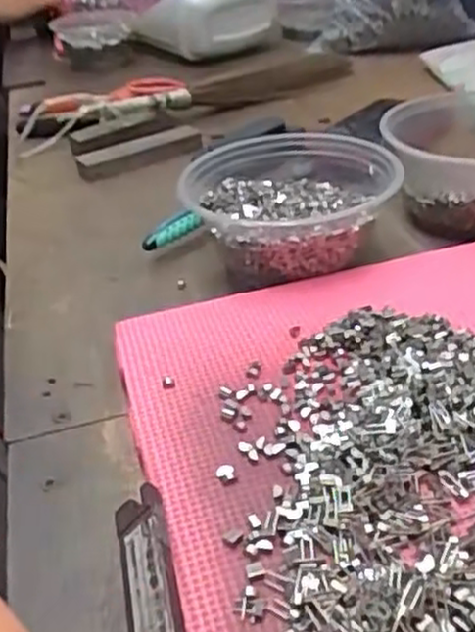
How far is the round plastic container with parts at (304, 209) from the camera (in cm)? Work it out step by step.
Opposite edges: (182, 205), (402, 164)
Actual span ~ 14.5 cm
Span in pixels = sqrt((402 - 182)**2 + (205 - 164)**2) = 224 px
Focal length ~ 740 px
Depth = focal length * actual span / span in pixels = 740 * 14.5 / 224 = 47.9 cm
